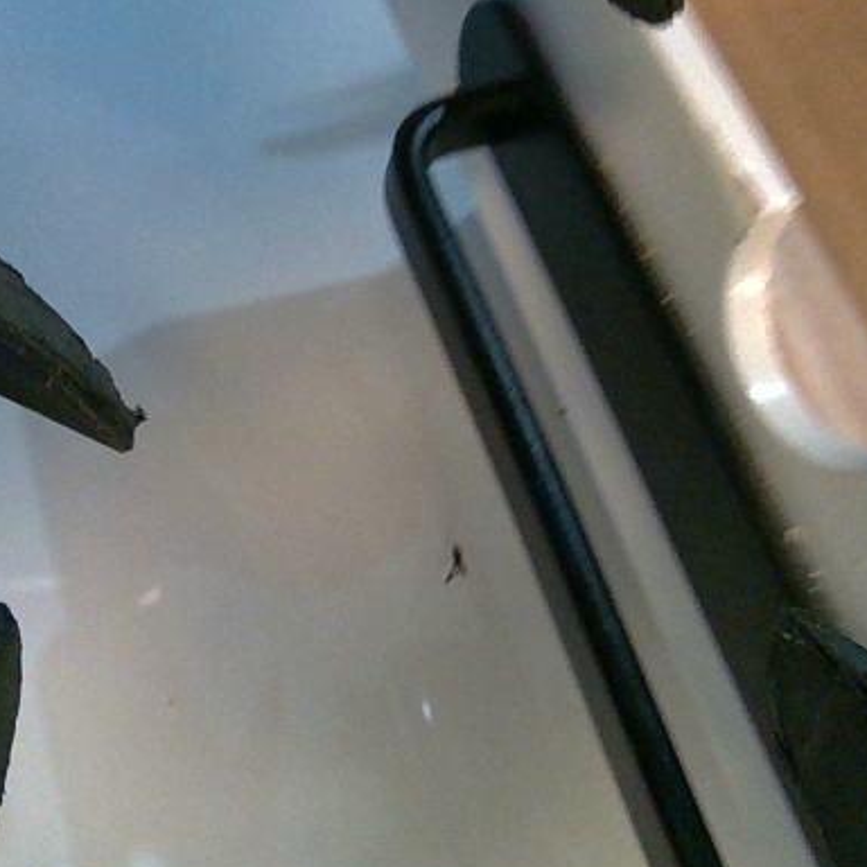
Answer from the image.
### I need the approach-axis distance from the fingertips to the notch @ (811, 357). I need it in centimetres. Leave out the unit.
11.1

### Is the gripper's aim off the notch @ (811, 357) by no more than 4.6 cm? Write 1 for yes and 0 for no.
0

